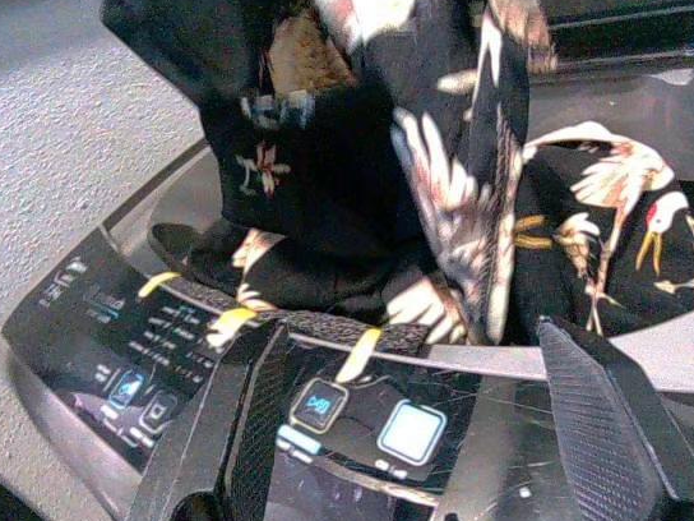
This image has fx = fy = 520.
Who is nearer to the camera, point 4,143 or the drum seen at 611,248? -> The drum seen at 611,248, I think.
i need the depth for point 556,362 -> Somewhere near 10.0 centimeters.
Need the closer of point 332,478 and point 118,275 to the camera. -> Point 332,478, by the look of it.
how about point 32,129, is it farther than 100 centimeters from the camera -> No.
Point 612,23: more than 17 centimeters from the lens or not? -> Yes.
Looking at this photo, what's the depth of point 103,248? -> The camera is 39.0 centimeters from point 103,248.
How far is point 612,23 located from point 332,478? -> I get 35.0 centimeters.
